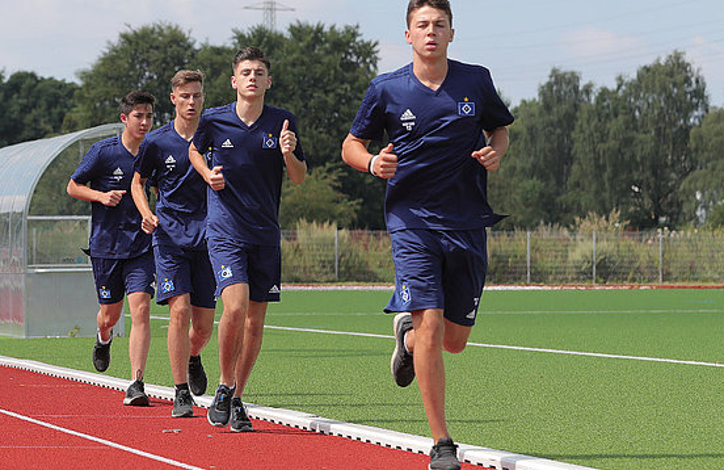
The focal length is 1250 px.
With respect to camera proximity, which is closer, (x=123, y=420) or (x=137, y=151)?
(x=123, y=420)

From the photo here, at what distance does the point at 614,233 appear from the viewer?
46.2 m

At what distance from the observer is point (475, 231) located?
23.5ft

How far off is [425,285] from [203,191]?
3.16m

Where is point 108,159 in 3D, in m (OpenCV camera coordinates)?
(-2.28, -0.68, 11.15)

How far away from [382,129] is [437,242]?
0.74 meters

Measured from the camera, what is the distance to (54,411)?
9.47 m

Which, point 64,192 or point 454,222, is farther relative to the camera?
point 64,192

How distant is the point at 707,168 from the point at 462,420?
7038cm

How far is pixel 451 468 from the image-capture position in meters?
6.63

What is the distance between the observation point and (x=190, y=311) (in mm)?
9825

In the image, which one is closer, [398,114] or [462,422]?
[398,114]

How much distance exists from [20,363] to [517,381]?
212 inches

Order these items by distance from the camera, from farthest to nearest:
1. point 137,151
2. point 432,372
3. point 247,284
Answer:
point 137,151 > point 247,284 > point 432,372

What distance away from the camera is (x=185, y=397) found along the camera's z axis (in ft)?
30.1

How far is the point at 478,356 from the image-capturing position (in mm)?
14754

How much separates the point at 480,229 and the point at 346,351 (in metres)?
8.73

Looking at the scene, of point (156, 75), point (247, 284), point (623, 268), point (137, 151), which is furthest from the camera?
point (156, 75)

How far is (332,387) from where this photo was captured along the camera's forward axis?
1139 centimetres

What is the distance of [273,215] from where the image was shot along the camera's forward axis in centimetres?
870

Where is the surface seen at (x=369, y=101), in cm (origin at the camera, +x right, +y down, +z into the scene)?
(4, -77, 718)

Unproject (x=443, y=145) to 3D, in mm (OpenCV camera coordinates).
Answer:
(464, -508, 7051)

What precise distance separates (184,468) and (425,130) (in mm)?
2318
